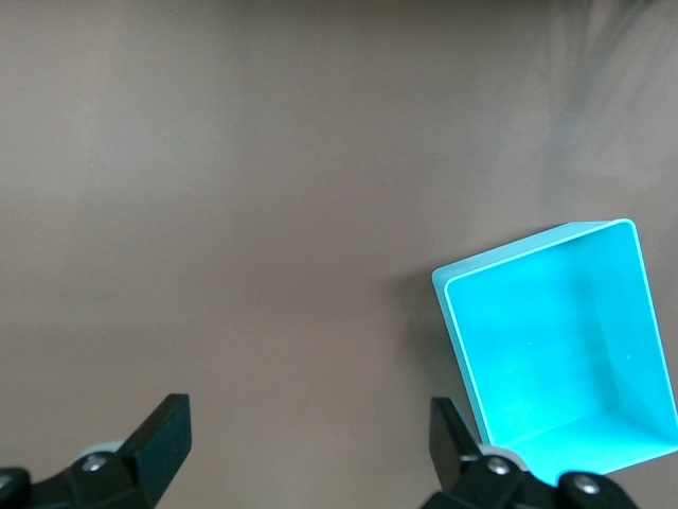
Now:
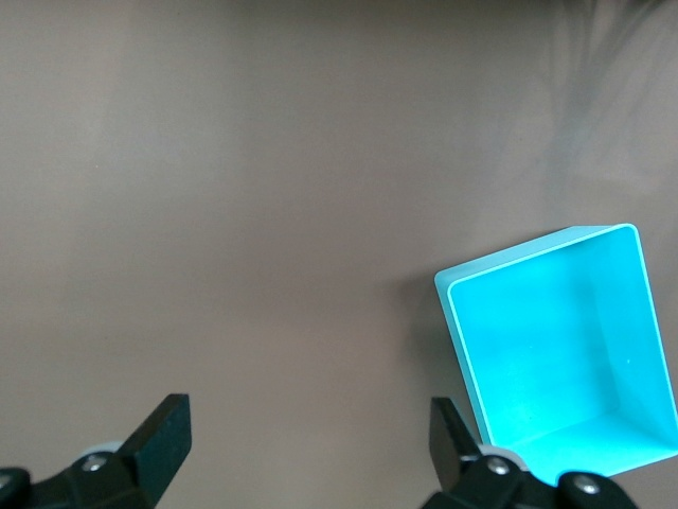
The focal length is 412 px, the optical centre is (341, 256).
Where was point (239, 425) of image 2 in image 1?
[237, 425]
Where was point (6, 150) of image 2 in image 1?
[0, 150]
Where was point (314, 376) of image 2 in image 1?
[311, 375]
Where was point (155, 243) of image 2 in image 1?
[150, 242]
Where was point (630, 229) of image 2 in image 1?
[628, 225]
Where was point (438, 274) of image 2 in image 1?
[435, 271]
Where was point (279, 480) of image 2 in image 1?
[277, 479]
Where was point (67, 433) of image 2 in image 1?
[65, 433]
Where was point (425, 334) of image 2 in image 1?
[423, 332]
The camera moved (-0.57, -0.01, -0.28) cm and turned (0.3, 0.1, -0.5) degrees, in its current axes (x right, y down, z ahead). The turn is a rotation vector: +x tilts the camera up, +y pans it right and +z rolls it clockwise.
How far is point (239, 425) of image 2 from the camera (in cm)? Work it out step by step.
In image 1: (237, 425)
Lens distortion: small
Without the rotation = (237, 425) rotated by (-0.3, -0.1, 0.5) degrees = (235, 427)
Parallax in x = 235 - 239 = -4 px, too small to triangulate
Estimated depth: about 60.9 cm
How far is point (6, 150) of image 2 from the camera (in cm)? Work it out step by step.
In image 1: (0, 150)
Lens distortion: small
Without the rotation = (0, 150) rotated by (-0.3, -0.1, 0.5) degrees = (0, 149)
Parallax in x = 0 - 6 = -6 px, too small to triangulate
Estimated depth: about 53.4 cm
